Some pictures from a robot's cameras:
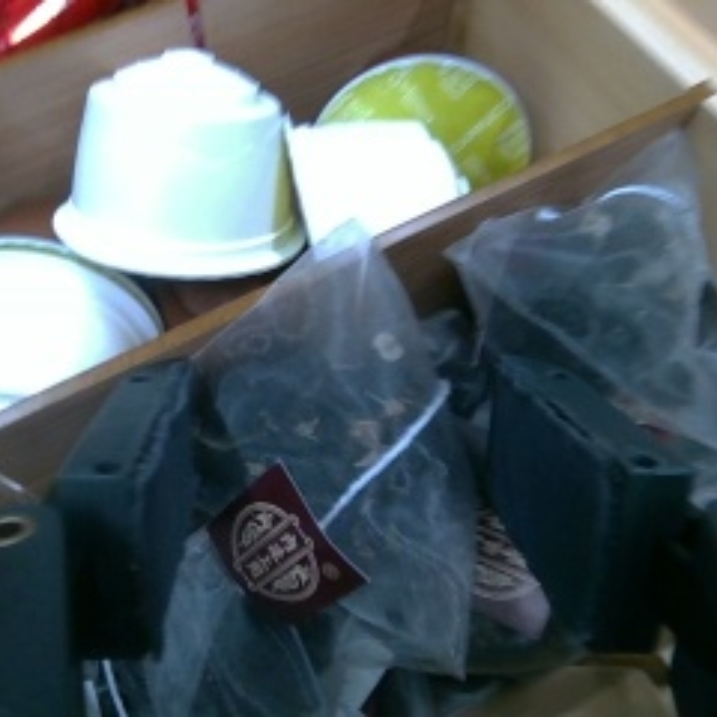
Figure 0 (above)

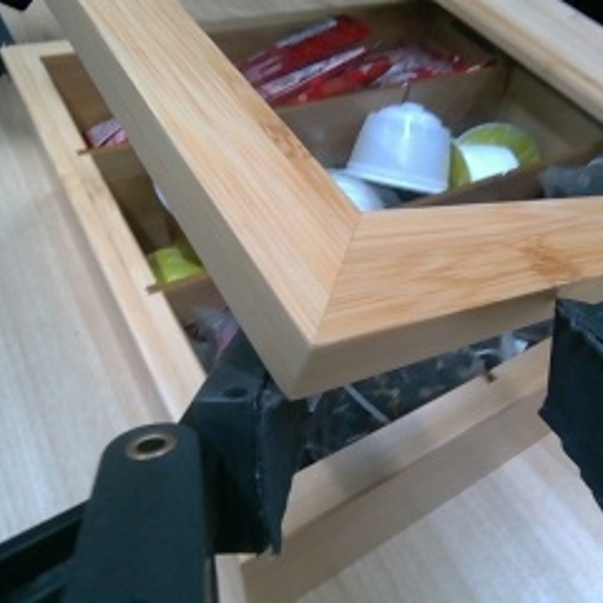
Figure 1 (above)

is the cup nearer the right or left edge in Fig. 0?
Left
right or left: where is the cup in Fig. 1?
Right
